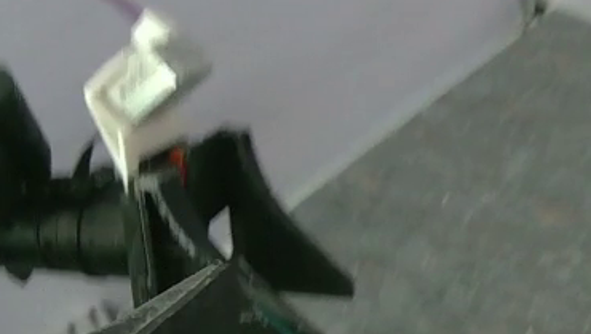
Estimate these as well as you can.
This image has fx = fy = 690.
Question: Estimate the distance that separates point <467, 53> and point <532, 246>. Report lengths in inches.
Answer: Around 15.0 in

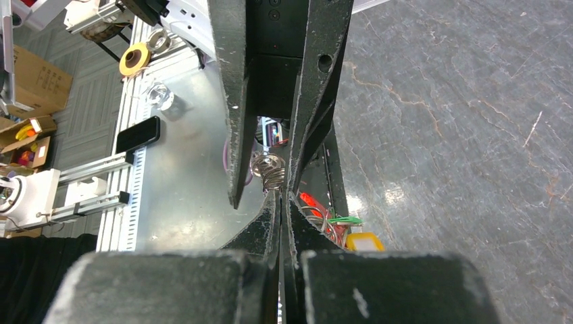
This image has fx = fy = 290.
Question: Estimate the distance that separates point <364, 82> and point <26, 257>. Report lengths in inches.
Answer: Around 40.8 in

